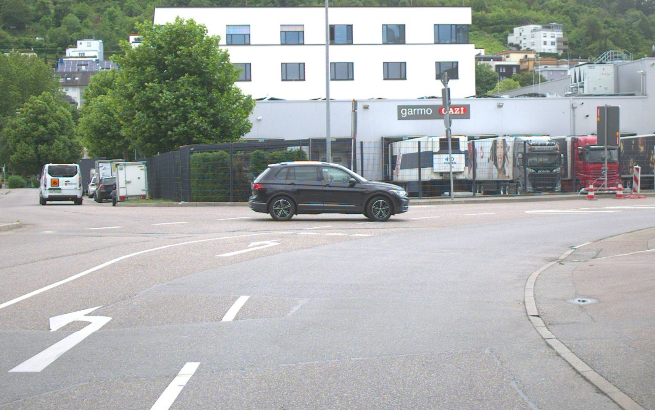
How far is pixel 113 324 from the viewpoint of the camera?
13.3 metres

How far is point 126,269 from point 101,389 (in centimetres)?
1157

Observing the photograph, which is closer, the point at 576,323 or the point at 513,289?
the point at 576,323

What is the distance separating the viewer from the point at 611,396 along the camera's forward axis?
9193mm

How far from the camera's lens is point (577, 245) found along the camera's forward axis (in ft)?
94.1

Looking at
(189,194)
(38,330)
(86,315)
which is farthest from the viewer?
(189,194)

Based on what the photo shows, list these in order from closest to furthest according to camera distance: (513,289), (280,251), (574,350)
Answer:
(574,350) < (513,289) < (280,251)

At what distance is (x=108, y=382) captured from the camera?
9.67 m

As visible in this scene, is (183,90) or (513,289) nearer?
(513,289)

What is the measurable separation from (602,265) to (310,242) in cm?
785

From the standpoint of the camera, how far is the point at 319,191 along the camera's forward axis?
118 feet

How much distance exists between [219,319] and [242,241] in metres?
14.0

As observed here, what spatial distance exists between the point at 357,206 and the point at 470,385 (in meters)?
26.3

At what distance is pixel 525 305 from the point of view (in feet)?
50.6

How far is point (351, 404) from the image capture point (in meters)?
8.78

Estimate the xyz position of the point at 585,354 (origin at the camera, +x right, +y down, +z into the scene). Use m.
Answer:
(2.19, 1.26, 11.05)

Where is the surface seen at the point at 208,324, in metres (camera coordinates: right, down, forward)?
(-1.22, 1.22, 13.46)

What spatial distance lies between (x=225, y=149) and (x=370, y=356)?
150 ft

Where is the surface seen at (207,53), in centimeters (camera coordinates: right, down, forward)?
(-564, -709, 6180)

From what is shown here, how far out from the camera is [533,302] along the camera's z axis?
15.8 m

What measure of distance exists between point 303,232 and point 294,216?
4.04 meters

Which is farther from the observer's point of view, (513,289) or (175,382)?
(513,289)

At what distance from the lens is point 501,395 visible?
923 cm
